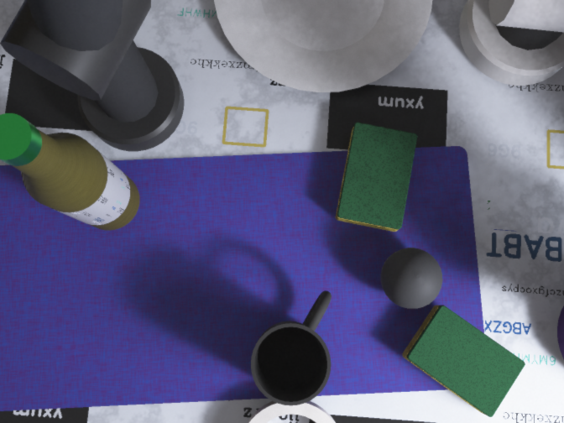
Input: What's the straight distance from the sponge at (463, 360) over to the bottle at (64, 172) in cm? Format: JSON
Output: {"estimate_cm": 38.3}
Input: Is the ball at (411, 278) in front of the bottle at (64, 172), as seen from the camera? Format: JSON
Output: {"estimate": false}
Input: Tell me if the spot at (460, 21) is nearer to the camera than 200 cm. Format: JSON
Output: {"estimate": true}
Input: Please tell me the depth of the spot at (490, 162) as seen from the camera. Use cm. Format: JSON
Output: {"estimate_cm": 61.4}
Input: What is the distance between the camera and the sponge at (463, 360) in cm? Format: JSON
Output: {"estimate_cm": 55.5}
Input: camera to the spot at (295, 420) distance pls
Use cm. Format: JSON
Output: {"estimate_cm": 57.4}
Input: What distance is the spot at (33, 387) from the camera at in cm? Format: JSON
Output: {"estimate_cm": 57.5}
